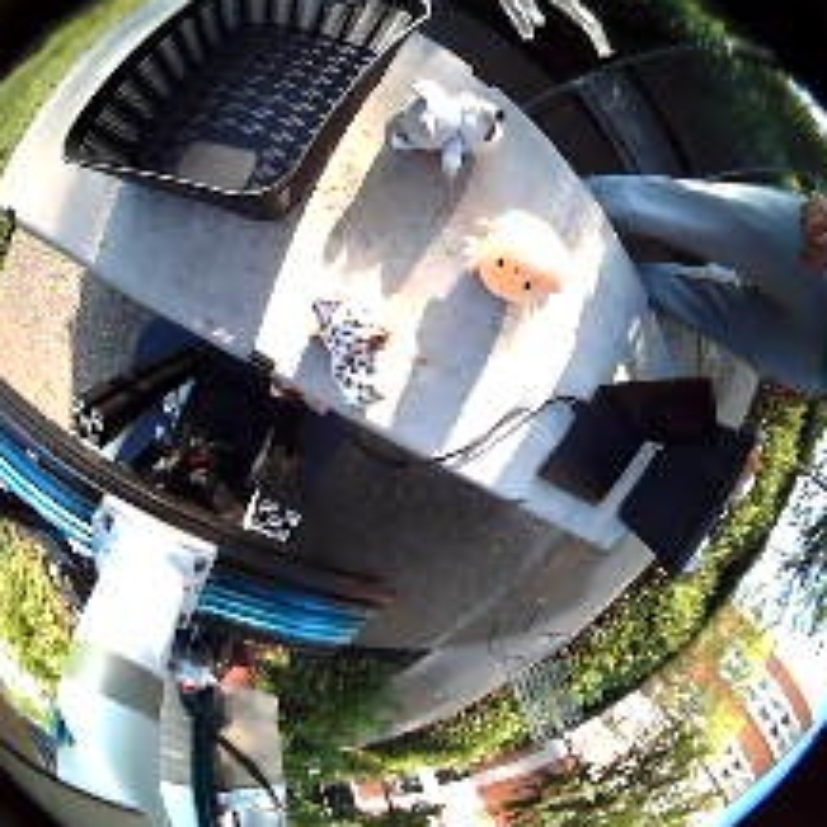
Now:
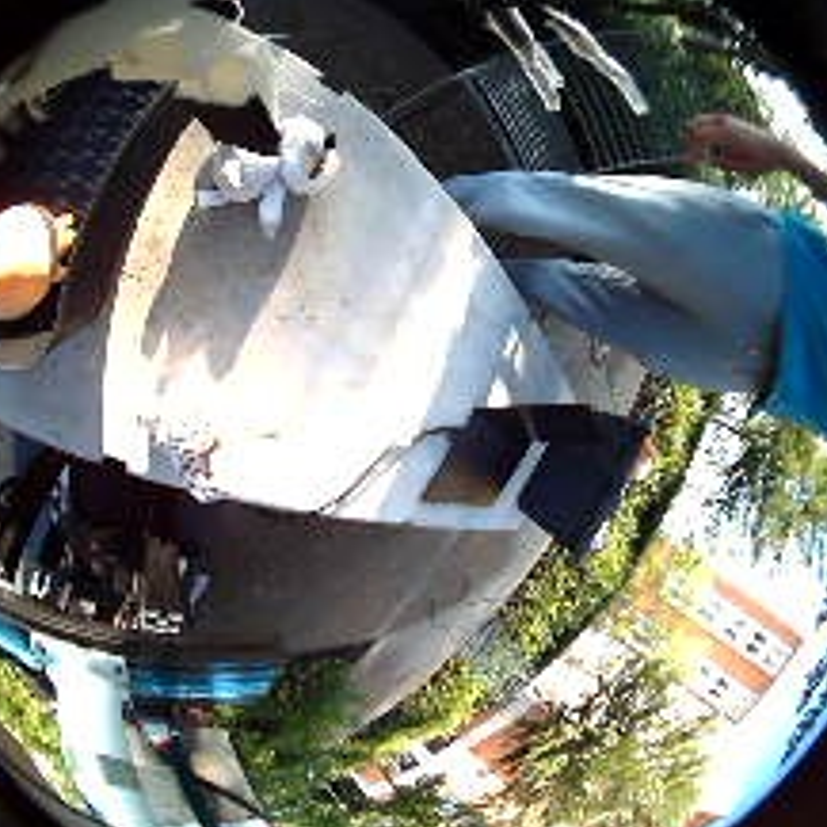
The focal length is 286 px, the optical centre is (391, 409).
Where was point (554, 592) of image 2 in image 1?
[618, 642]
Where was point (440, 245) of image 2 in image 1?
[577, 220]
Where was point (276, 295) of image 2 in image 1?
[446, 233]
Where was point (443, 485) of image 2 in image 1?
[560, 466]
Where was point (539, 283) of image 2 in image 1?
[656, 286]
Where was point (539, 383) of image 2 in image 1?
[655, 371]
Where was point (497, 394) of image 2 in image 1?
[621, 373]
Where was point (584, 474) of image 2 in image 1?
[692, 482]
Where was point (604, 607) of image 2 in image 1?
[660, 669]
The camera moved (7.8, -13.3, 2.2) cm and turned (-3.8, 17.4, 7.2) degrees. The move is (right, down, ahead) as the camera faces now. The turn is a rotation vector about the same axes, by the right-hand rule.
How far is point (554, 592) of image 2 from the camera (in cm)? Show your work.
Match in image 1: (618, 642)
Lens distortion: too large to triangulate
Estimated depth ≈ 316.6 cm
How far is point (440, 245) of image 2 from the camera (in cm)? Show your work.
Match in image 1: (577, 220)
Lens distortion: too large to triangulate
Estimated depth ≈ 42.3 cm
